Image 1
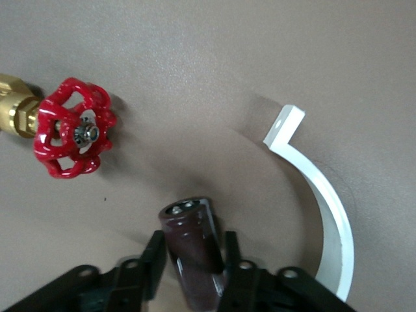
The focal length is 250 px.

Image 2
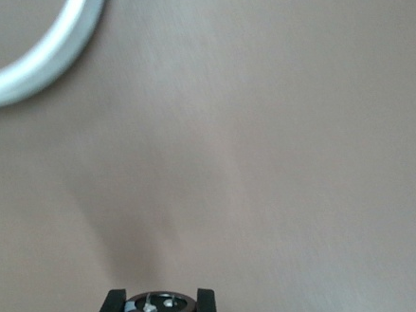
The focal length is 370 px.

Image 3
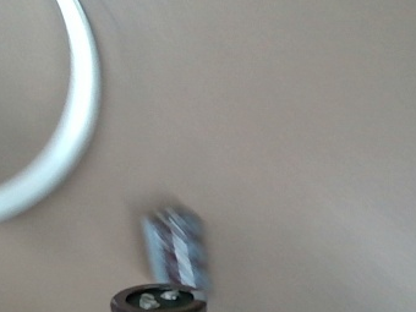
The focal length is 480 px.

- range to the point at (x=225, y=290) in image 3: 11.4 inches
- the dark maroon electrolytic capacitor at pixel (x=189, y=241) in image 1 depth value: 5.3 inches
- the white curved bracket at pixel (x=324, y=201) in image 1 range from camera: 5.5 inches
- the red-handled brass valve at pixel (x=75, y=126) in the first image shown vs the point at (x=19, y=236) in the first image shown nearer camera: The red-handled brass valve at pixel (x=75, y=126) in the first image shown
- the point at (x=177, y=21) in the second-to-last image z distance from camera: 8.5 inches
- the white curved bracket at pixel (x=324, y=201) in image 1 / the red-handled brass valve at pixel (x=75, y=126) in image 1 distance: 5.3 inches
